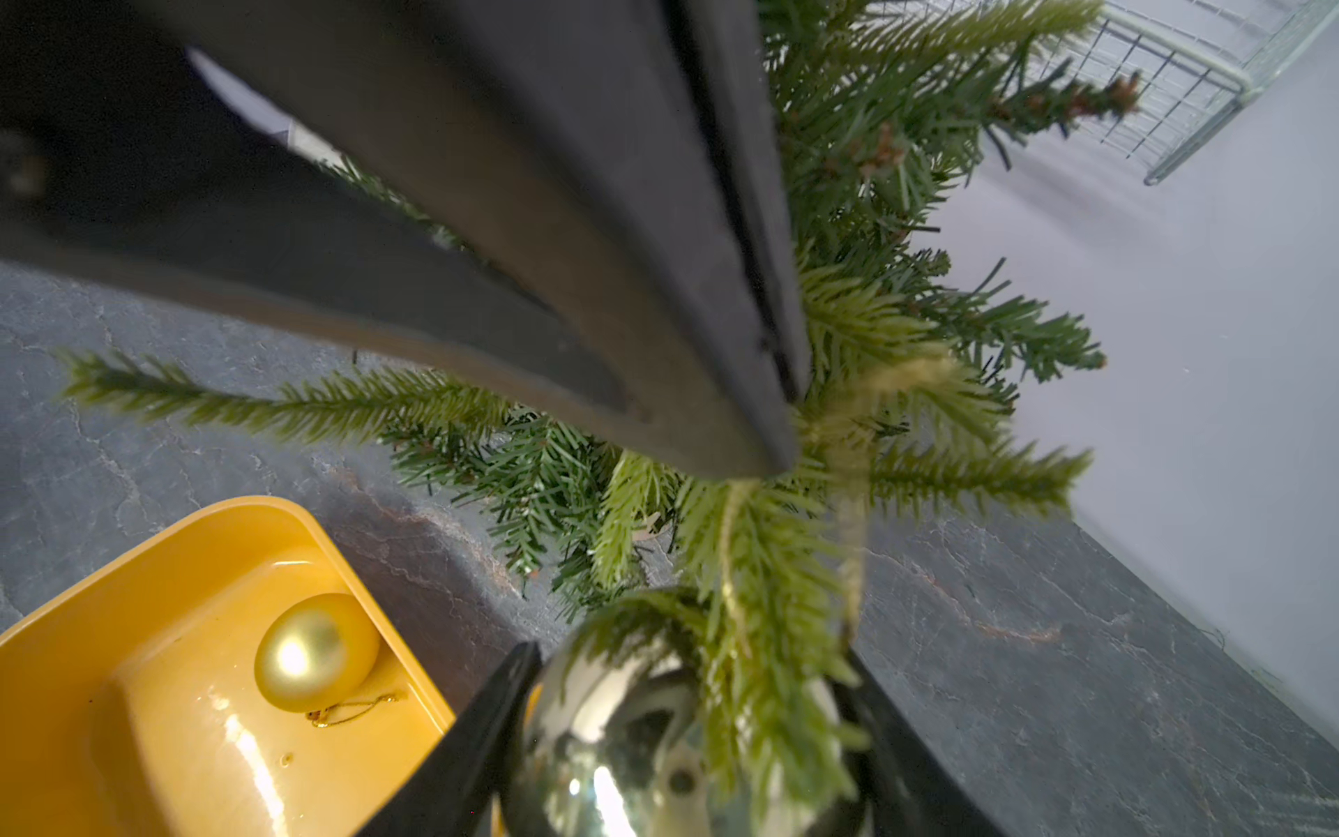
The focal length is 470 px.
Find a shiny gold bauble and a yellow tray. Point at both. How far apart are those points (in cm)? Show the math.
Shiny gold bauble: pixel (318, 649), depth: about 25.7 cm
Yellow tray: pixel (146, 739), depth: about 26.5 cm
Gap across the image: about 11.5 cm
Depth gap = 26.5 - 25.7 = 0.8 cm
Straight-line distance = sqrt(gap across the image^2 + depth gap^2) = sqrt(11.5^2 + 0.8^2) = 11.5 cm
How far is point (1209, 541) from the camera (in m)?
0.36
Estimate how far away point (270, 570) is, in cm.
31.4
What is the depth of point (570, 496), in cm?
16.7
